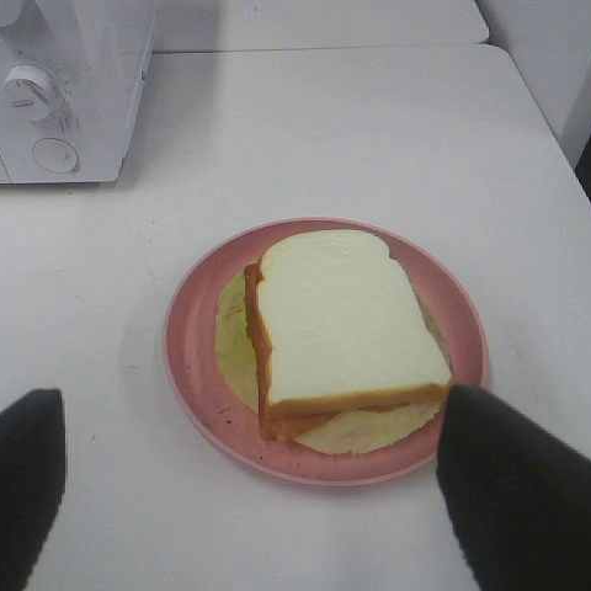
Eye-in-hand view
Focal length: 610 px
how far is the hand from the round button seen at (53, 154) at the finger tips
Report lengths in cm.
approx 43.9 cm

Must the jaws be moved left so they line up with the round white dial seen at (32, 97)? Yes or no?
Yes

How far is it, along the gripper's heading, from the fingertips to the round white dial seen at (32, 97)? Report lengths in cm.
Still 36.6 cm.

